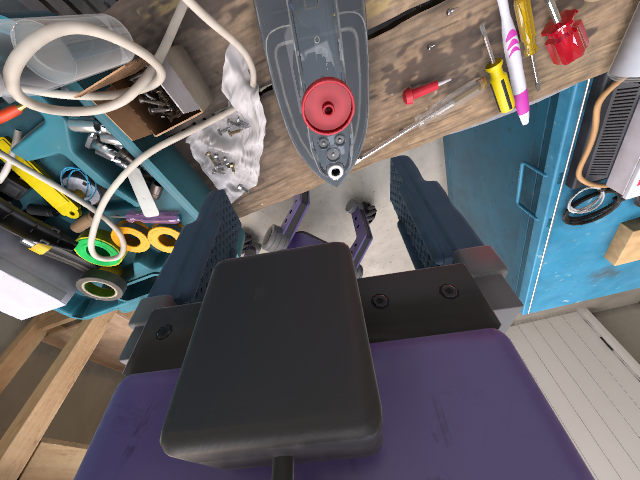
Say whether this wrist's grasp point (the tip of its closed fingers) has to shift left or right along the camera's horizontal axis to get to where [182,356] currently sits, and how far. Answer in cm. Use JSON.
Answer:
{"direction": "left", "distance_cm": 3.0}

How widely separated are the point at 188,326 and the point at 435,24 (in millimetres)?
324

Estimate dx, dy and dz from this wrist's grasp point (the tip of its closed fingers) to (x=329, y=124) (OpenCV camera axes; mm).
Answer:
(14, -69, 61)

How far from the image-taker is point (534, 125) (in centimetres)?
47.5

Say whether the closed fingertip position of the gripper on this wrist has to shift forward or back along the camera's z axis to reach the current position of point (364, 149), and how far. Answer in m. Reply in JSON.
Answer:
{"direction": "forward", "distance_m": 0.172}

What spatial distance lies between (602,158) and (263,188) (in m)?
0.520

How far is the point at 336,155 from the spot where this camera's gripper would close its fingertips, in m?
0.112

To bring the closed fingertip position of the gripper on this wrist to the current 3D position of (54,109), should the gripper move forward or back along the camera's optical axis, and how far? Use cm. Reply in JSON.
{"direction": "forward", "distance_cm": 1.9}

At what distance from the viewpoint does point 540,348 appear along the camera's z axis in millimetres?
1804

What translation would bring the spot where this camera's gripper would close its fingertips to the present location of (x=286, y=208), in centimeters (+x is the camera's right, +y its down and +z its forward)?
(-14.0, -10.9, 97.7)

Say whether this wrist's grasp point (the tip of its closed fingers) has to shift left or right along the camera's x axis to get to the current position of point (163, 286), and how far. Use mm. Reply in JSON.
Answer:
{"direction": "left", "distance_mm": 54}

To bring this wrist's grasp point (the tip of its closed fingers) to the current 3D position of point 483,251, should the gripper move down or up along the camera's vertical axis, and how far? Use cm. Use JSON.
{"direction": "down", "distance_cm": 3.1}

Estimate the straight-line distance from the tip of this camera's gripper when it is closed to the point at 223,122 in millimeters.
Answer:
204

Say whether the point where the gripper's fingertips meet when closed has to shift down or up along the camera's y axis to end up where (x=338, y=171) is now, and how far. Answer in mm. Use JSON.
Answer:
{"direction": "up", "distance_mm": 45}

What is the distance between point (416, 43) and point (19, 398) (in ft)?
6.495

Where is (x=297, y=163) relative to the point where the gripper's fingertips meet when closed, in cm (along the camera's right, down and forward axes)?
(-2.3, -7.1, 17.9)

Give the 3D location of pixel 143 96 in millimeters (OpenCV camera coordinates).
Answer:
(-175, -142, 258)

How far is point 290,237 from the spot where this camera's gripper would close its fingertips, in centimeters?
68.5

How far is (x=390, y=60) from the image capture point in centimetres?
26.5

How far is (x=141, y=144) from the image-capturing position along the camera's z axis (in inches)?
10.29
